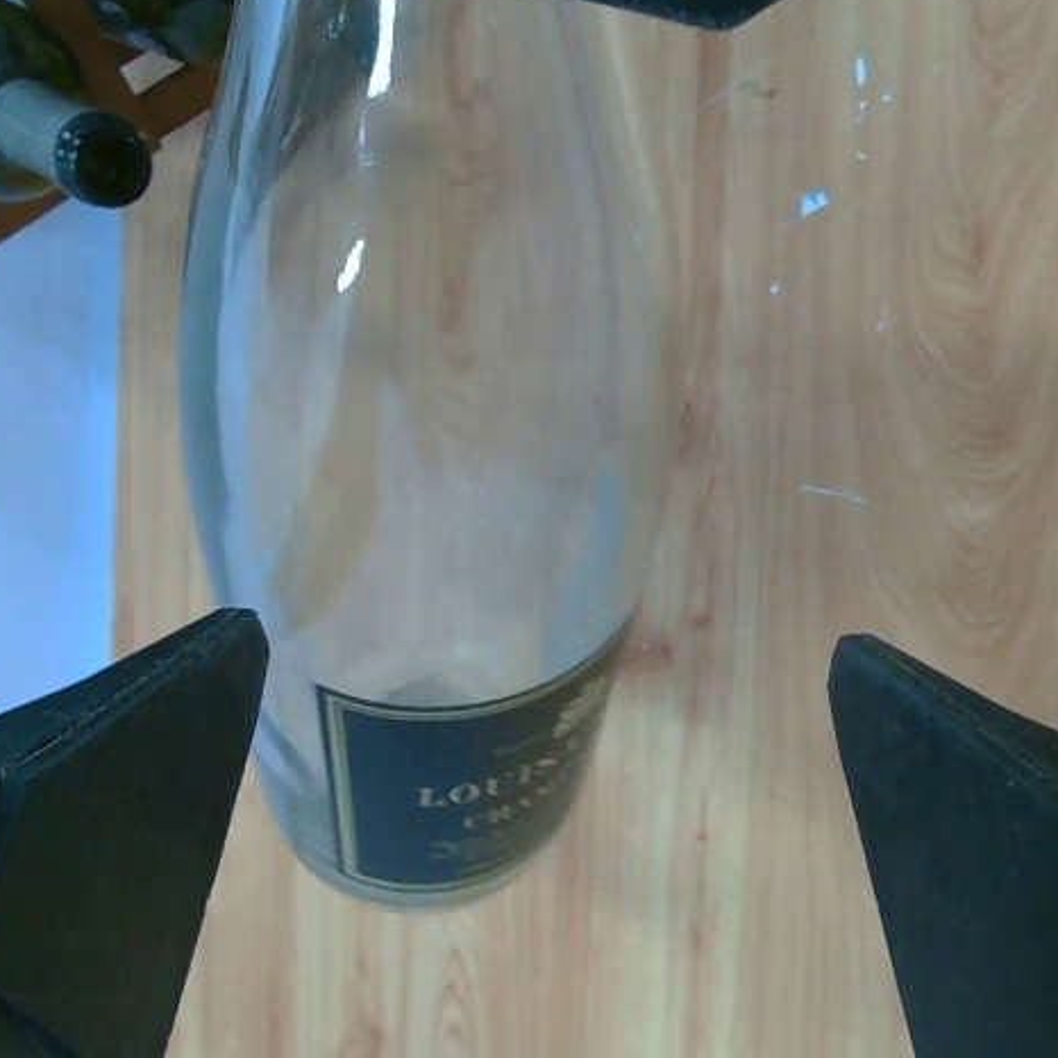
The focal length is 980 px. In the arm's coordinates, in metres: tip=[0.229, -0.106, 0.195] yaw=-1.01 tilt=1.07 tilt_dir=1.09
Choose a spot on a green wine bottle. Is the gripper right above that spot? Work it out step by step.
Green wine bottle: pixel (182, 26)
Where the gripper would land: (981, 587)
Error right in the picture ≈ -0.287 m
Error up in the picture ≈ 0.217 m
Picture right, in the arm's axes = (cos(yaw), sin(yaw)) = (cos(-1.01), sin(-1.01)) = (0.532, -0.847)
Picture up, in the arm's axes = (-sin(yaw), cos(yaw)) = (0.847, 0.532)
Move = error right * picture right + error up * picture up = -0.287 * (0.532, -0.847) + 0.217 * (0.847, 0.532) = (0.031, 0.359) m
Goal = tip + move = (0.229, -0.106) + (0.031, 0.359) = (0.260, 0.253) m
Length of the move = sqrt(0.031^2 + 0.359^2) = 0.360 m
Lined up (within 0.02 m)? 0.360 >= 0.02, so no
